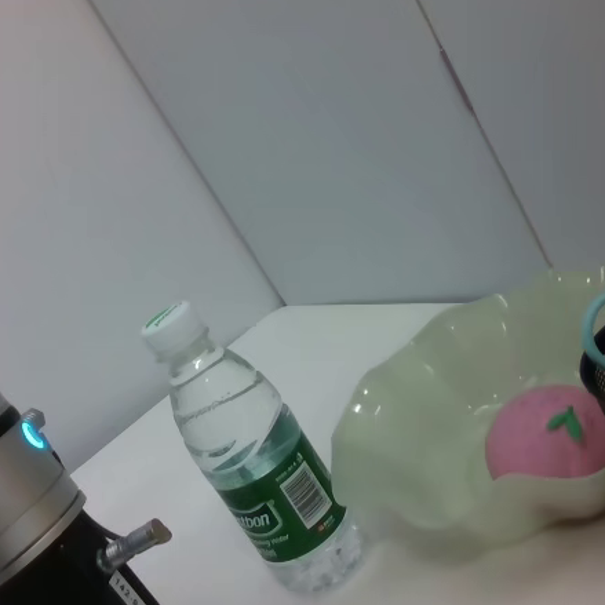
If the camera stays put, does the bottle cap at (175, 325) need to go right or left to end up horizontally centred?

right

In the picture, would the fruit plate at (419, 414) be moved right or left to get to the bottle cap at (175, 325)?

left

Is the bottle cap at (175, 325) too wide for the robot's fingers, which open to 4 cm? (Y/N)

N.

